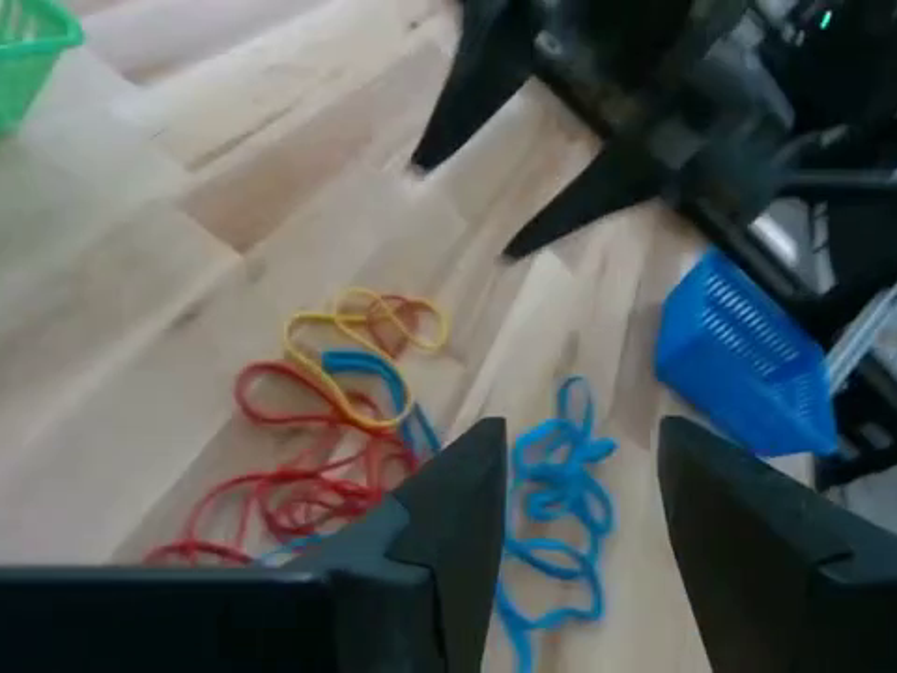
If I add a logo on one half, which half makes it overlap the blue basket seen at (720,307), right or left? Right.
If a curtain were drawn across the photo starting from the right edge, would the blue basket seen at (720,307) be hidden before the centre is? Yes.
